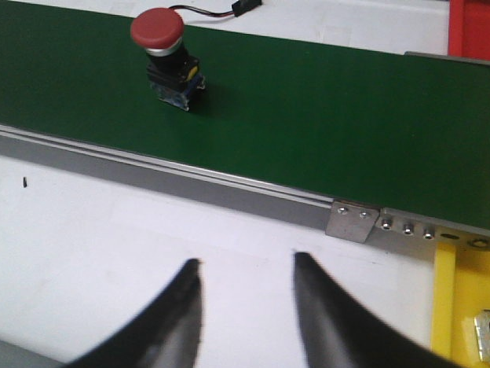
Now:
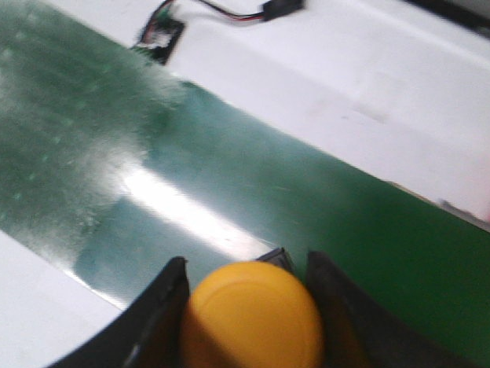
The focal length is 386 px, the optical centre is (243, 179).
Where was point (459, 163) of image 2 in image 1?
hidden
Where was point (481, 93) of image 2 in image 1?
[401, 22]
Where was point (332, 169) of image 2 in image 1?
[319, 51]
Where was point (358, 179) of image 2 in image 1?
[338, 52]
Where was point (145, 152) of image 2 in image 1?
hidden
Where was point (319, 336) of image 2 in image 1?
on the gripper
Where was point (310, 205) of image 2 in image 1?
[312, 74]
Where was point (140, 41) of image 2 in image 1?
hidden
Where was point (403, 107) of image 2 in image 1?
[352, 41]
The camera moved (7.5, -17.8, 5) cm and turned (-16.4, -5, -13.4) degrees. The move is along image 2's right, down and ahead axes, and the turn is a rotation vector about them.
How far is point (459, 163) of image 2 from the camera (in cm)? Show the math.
Same point in image 1: hidden, so can't triangulate
Depth ≈ 31.1 cm
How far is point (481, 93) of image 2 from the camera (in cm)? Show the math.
Same point in image 1: (401, 22)
Lens distortion: small
Without the rotation = (401, 22) rotated by (16.4, 5, 13.4) degrees = (528, -81)
Shift in y = -81 - 93 = -174 px
Pixels from centre = -81 - 179 = -260 px
Depth = (focal length · move down - pixels from centre · move ahead) / shift = (386 · (-17.8) - (-260) · 5) / (-174) = (-6870.8 - (-1300)) / (-174) = -5570.8 / (-174) = 32.0 cm
